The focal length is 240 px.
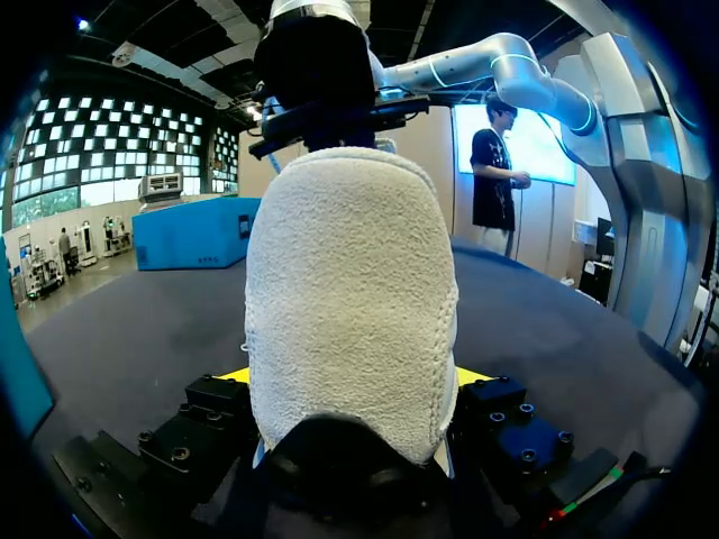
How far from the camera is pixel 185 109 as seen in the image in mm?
4030

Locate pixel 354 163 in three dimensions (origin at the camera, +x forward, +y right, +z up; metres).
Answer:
(0.060, -0.001, 0.031)

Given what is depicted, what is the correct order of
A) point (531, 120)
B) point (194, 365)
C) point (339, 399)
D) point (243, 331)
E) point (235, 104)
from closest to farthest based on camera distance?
1. point (339, 399)
2. point (194, 365)
3. point (243, 331)
4. point (531, 120)
5. point (235, 104)

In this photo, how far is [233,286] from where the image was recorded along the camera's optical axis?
0.326m

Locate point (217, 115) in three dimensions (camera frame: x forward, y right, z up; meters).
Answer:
(4.965, -4.174, 4.775)

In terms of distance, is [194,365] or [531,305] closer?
[194,365]

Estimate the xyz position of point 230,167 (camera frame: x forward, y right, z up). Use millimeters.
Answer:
(5332, -3437, 2916)

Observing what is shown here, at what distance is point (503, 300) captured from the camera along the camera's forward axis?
26.9cm

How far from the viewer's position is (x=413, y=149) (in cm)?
198.8

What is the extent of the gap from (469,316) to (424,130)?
224.6 cm

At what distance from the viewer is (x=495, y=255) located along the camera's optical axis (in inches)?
21.08

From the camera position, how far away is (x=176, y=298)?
0.274 metres

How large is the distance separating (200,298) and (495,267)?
522 mm

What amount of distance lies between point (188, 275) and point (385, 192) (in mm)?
464

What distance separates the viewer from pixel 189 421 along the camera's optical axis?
49 millimetres

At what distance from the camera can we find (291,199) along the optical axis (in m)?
0.060

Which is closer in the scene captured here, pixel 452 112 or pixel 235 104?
pixel 452 112

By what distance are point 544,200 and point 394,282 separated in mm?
2799

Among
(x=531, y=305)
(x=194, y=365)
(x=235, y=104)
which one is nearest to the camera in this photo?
(x=194, y=365)

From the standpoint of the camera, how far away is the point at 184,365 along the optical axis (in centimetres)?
14.4

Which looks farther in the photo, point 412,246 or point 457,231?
point 457,231

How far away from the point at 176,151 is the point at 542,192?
754.9cm

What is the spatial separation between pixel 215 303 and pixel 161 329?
8.5 cm
